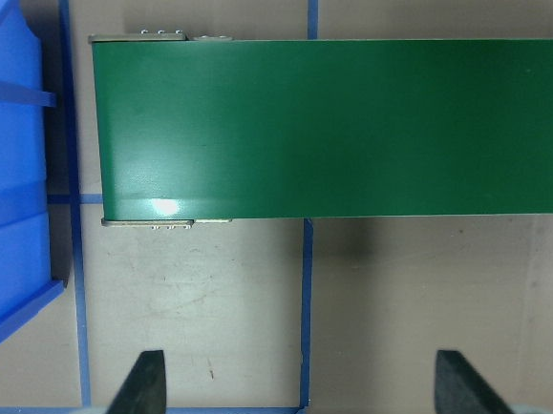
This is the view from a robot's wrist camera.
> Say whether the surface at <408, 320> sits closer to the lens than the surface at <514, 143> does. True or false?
False
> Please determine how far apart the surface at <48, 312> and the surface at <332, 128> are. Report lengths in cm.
35.3
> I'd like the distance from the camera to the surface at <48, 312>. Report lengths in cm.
46.9
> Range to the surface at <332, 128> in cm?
37.9
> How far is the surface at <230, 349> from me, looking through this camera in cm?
48.2
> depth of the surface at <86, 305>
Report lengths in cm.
46.9
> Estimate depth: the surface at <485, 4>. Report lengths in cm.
43.1
